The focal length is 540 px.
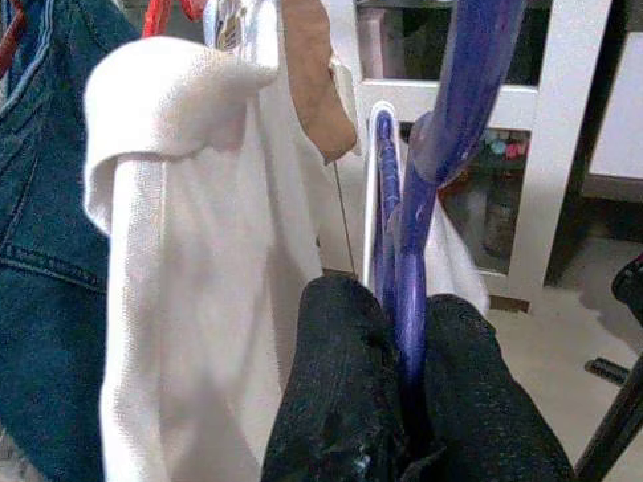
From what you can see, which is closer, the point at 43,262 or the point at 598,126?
the point at 43,262

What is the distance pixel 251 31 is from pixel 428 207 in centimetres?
17.1

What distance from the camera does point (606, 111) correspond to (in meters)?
0.723

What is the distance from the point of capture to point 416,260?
0.278 feet

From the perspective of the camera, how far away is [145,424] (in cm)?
12.2

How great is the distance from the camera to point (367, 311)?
0.252ft

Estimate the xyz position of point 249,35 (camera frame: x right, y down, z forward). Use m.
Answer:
(-0.029, -0.084, 0.223)

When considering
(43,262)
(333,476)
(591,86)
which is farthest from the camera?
(591,86)

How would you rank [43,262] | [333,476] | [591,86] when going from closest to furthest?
[333,476], [43,262], [591,86]

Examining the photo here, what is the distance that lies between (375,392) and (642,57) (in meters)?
0.754

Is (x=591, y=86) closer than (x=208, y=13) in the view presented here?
No

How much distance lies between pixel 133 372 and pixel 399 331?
0.231 feet

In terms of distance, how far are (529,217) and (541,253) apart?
3.41 inches

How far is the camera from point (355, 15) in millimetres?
752

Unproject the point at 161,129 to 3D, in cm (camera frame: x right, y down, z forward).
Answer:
(-3.8, -2.7, 13.1)

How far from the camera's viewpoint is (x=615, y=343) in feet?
3.125

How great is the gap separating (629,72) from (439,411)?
0.757 metres

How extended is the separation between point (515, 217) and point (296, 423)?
94.9 cm

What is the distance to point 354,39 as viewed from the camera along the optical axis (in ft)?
2.539

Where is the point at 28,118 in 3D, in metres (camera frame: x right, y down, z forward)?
(-0.122, -0.051, 0.232)

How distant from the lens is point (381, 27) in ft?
2.539

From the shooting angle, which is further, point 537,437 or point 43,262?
point 43,262

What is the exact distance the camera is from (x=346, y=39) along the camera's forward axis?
2.556 ft
